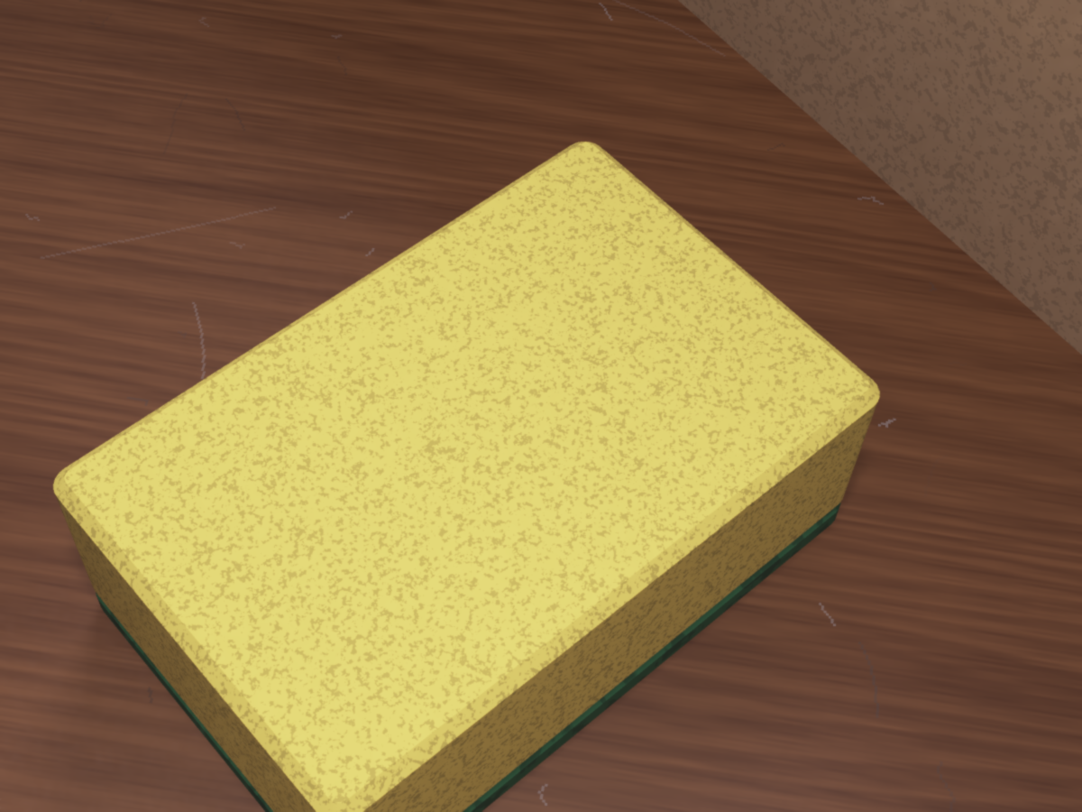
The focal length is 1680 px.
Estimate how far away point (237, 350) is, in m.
0.310
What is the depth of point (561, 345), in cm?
26.3
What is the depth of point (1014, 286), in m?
0.322
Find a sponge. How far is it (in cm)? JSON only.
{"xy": [469, 496], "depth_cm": 24.7}
